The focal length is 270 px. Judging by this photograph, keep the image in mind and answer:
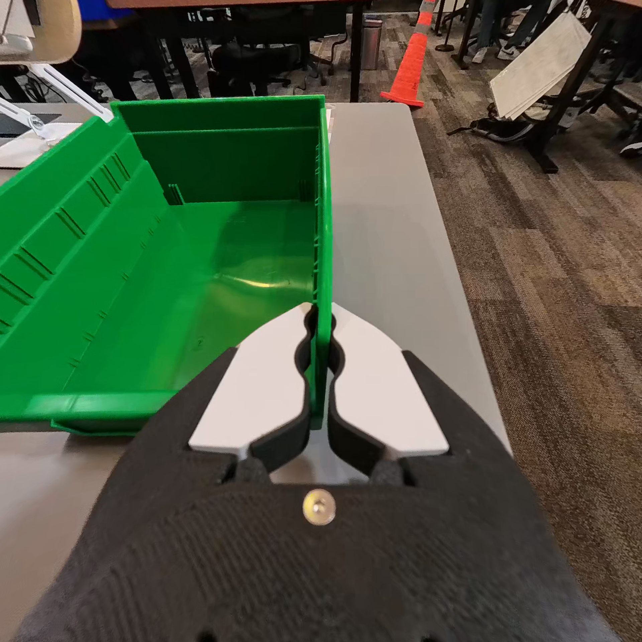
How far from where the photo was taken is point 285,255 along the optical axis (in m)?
0.280

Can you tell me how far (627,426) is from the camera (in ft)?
2.724

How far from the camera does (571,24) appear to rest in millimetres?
1519

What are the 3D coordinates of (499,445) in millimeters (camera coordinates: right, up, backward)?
(44, -31, -66)

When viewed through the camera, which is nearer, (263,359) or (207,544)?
(207,544)

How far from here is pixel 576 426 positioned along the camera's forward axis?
83.8 cm

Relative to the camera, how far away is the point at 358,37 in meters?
1.427

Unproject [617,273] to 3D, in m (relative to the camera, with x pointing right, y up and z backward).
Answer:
(1.314, 0.213, -1.196)

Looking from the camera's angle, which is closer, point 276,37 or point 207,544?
point 207,544

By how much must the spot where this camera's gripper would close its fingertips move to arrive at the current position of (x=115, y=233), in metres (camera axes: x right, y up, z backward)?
(-0.194, 0.075, -0.109)

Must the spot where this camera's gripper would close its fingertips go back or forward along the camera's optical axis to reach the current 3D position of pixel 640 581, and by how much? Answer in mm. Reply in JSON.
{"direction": "forward", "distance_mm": 489}

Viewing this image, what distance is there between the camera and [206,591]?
41 millimetres

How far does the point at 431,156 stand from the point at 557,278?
1217mm

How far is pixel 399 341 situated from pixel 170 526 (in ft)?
0.639

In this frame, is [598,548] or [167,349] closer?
[167,349]

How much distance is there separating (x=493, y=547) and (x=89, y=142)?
357 millimetres

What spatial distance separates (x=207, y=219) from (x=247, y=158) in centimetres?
8.3

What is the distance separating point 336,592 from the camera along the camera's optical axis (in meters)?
0.041

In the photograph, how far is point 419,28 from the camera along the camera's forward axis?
210.7cm

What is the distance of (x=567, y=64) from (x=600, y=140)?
74.5 cm

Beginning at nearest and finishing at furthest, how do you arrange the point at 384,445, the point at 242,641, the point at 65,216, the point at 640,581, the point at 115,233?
the point at 242,641 → the point at 384,445 → the point at 65,216 → the point at 115,233 → the point at 640,581

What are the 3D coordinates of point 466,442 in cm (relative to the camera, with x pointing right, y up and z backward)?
(3.6, -3.0, -6.7)

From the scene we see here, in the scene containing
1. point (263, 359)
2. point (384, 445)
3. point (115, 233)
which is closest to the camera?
point (384, 445)

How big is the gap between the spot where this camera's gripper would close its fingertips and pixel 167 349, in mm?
148

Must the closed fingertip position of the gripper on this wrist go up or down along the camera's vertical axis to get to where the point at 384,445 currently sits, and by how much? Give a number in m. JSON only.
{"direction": "down", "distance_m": 0.037}

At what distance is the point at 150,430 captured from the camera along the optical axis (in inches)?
2.67

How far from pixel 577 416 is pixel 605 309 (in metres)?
0.539
